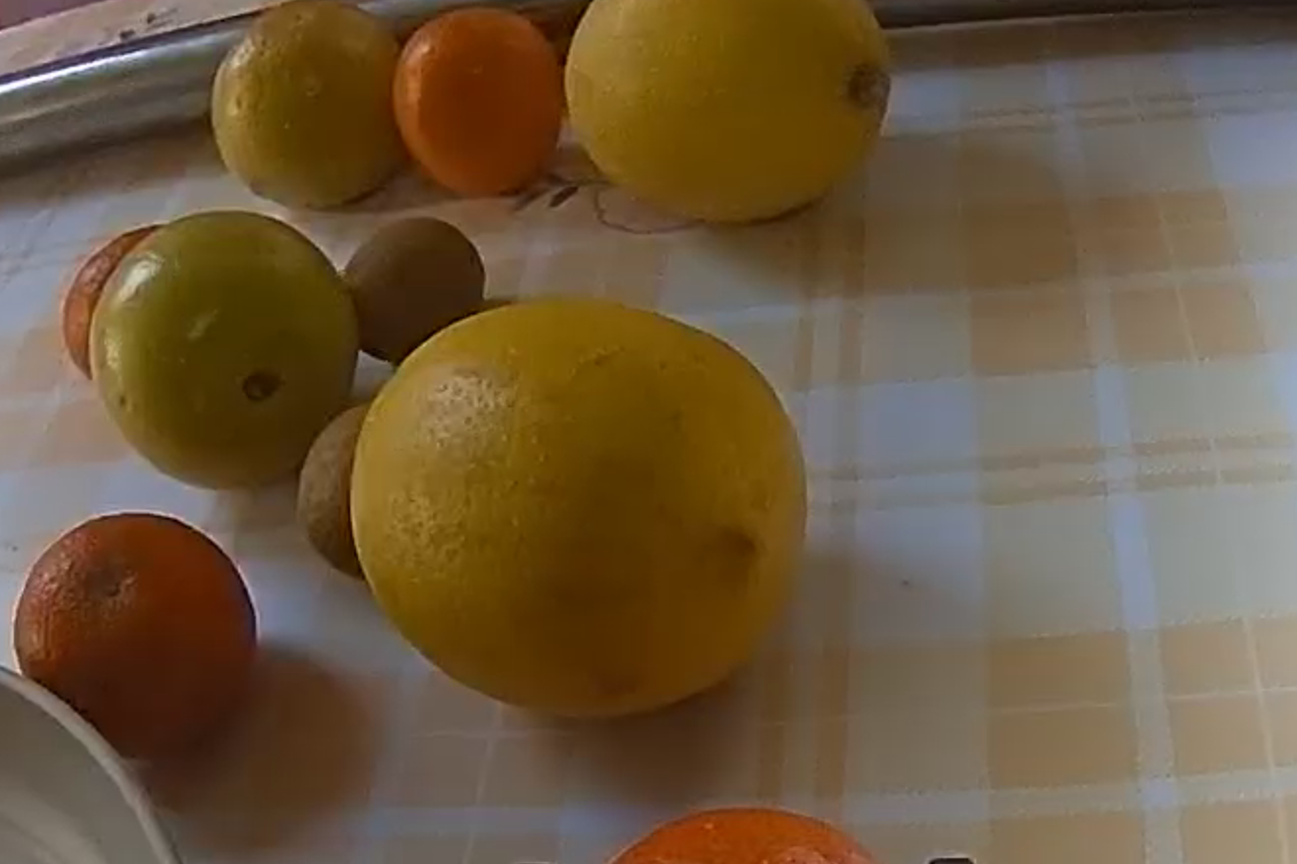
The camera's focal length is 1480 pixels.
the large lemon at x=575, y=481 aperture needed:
6.6 cm
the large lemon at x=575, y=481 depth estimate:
19.7 cm
